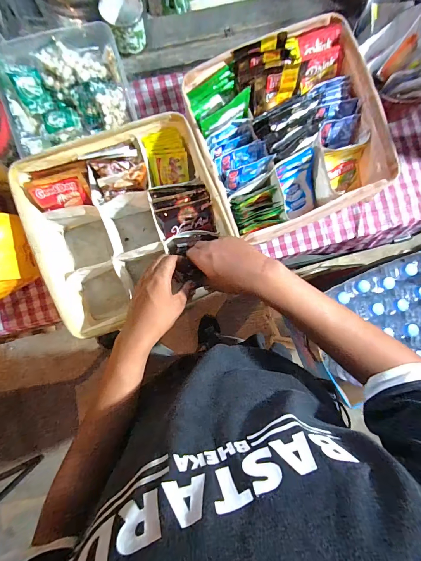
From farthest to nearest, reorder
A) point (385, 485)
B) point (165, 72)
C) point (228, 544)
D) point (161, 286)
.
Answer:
1. point (165, 72)
2. point (161, 286)
3. point (385, 485)
4. point (228, 544)

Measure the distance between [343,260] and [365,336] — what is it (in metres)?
1.14

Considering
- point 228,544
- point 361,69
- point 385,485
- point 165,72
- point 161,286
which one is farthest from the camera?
point 165,72

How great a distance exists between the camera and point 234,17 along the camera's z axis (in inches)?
21.13

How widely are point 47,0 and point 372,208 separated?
27.61 inches

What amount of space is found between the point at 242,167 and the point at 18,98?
1.242 ft

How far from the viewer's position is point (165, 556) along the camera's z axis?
165mm

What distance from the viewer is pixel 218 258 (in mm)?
379

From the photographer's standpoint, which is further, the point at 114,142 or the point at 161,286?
the point at 114,142

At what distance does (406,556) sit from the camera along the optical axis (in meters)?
0.15

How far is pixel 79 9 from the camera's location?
51.8 centimetres

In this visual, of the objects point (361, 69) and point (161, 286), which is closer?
point (161, 286)

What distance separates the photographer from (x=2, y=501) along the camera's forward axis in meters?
0.99

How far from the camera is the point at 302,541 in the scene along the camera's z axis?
0.535 ft

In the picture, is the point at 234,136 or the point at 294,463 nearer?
the point at 294,463

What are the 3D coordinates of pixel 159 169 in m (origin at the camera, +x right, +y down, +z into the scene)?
(-0.090, -0.195, 0.500)

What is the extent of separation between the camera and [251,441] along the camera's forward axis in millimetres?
244

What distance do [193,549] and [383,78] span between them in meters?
0.67

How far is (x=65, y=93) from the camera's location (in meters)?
0.48

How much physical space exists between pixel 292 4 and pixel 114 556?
780 mm

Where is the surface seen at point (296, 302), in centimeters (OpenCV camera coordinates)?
(10.5, 2.6, 34.6)

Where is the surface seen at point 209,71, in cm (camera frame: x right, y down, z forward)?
(-0.2, -32.4, 43.8)

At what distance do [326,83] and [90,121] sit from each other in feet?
1.31
